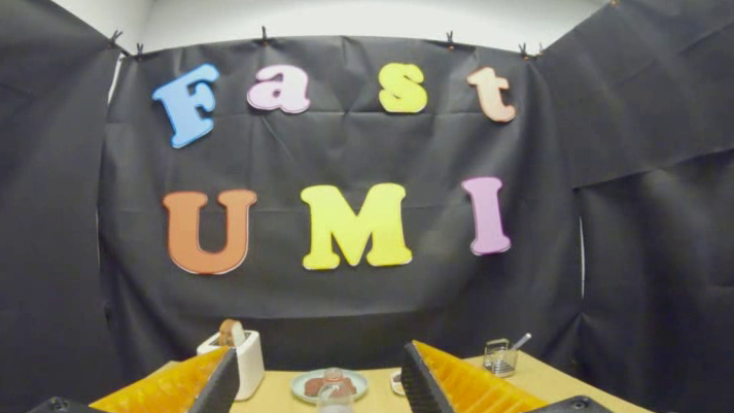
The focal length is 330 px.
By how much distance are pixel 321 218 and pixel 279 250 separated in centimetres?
17.9

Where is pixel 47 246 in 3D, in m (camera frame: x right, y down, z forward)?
(-0.922, 0.136, 0.618)

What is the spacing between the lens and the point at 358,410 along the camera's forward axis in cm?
65.0

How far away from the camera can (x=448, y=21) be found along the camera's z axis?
1483 millimetres

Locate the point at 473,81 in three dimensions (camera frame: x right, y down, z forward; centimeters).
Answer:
(45.9, -59.0, 124.5)

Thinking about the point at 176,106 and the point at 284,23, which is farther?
the point at 284,23

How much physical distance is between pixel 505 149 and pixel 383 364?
981 mm

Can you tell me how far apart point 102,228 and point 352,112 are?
3.325ft

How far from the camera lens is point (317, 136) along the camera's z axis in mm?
1117

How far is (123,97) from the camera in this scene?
97.6 centimetres

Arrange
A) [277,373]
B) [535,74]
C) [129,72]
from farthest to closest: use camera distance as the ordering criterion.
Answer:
[535,74] → [129,72] → [277,373]

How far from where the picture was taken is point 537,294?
1.084 meters

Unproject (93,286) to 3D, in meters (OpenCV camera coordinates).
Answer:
(-0.892, 0.310, 0.784)

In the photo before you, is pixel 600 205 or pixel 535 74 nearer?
pixel 600 205

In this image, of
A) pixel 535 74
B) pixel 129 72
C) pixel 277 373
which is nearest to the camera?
pixel 277 373

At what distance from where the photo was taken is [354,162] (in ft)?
3.668

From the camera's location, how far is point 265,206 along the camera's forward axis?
1.033 m

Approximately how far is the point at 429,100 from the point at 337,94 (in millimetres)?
357

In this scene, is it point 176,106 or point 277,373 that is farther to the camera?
point 176,106

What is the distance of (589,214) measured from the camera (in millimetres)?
1111

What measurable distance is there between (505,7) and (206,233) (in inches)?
85.89

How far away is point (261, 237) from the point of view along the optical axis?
1.008m

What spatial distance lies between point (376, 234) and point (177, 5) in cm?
198.1
